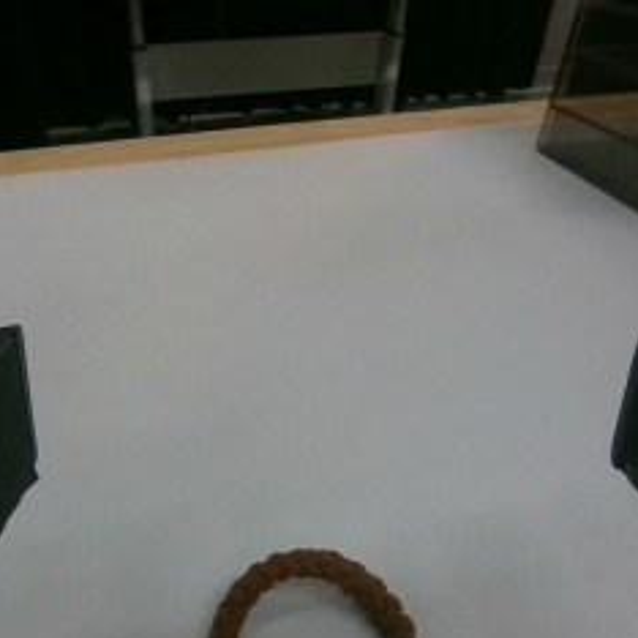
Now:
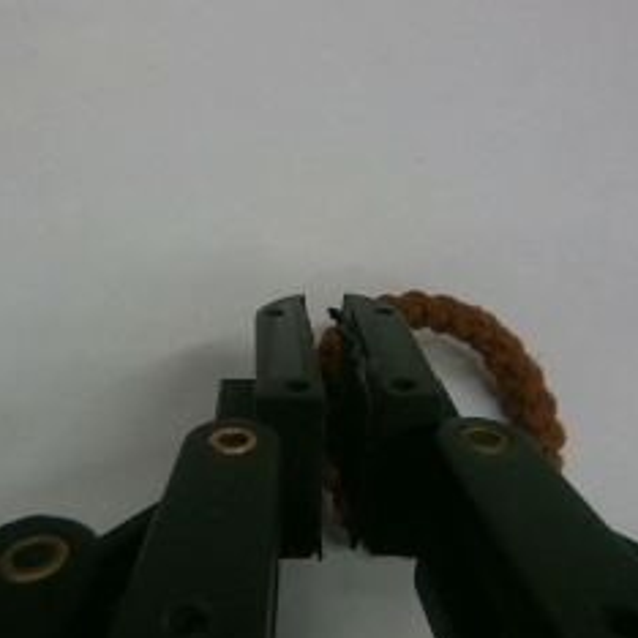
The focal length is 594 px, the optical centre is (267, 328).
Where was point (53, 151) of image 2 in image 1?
[89, 438]
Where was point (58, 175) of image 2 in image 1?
[91, 457]
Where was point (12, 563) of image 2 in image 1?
on the gripper
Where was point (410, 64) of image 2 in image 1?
[354, 371]
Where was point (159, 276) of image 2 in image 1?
[159, 536]
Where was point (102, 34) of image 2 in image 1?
[132, 351]
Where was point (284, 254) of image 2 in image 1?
[255, 519]
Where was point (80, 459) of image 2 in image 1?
out of view
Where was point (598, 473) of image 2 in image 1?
out of view
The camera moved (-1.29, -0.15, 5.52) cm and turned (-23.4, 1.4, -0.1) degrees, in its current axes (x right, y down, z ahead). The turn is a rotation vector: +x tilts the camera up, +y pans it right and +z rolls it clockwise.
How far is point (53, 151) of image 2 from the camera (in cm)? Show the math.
Match in image 1: (89, 438)
Lens distortion: small
With the camera's turn undone = (89, 438) rotated by (23.4, -1.4, 0.1) degrees = (71, 191)
Parallax in y = 191 - 151 = 40 px
Pixels from centre = 191 - 328 = -137 px
Depth = (focal length * move down - pixels from centre * move ahead) / parallax = (594 * (-0.15) - (-137) * 5.52) / 40 = (-89.1 - (-756.24)) / 40 = 667.14 / 40 = 16.7 cm
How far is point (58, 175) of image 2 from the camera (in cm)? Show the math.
Match in image 1: (91, 457)
Lens distortion: small
With the camera's turn undone = (91, 457) rotated by (23.4, -1.4, 0.1) degrees = (76, 211)
Parallax in y = 211 - 175 = 36 px
Pixels from centre = 211 - 328 = -117 px
Depth = (focal length * move down - pixels from centre * move ahead) / parallax = (594 * (-0.15) - (-117) * 5.52) / 36 = (-89.1 - (-645.84)) / 36 = 556.74 / 36 = 15.5 cm
